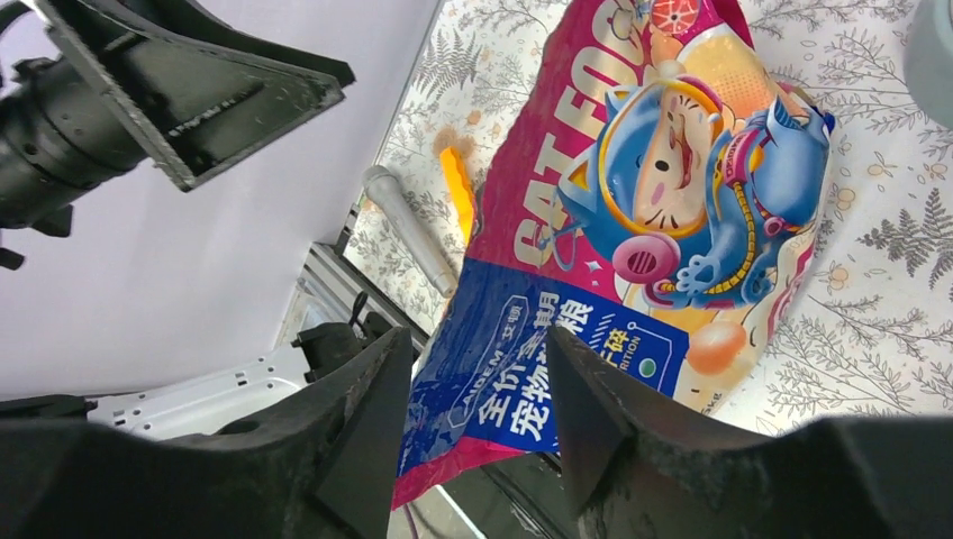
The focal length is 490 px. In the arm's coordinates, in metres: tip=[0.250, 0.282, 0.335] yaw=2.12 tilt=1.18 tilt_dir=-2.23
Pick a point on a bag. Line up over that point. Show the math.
Bag: at (643, 240)
Where the gripper would land: (686, 344)
Gap right in the picture ≈ 0.002 m
Gap up in the picture ≈ 0.053 m
Picture right, in the arm's axes = (cos(yaw), sin(yaw)) = (cos(2.12), sin(2.12)) = (-0.522, 0.853)
Picture up, in the arm's axes = (-sin(yaw), cos(yaw)) = (-0.853, -0.522)
Move = gap right · picture right + gap up · picture up = 0.002 · (-0.522, 0.853) + 0.053 · (-0.853, -0.522) = (-0.046, -0.026) m
New position = tip + move = (0.250, 0.282) + (-0.046, -0.026) = (0.204, 0.256) m
Distance to move = √((-0.046)² + (-0.026)²) = 0.053 m
Already lined up (within 0.02 m)? 0.053 ≥ 0.02, so no
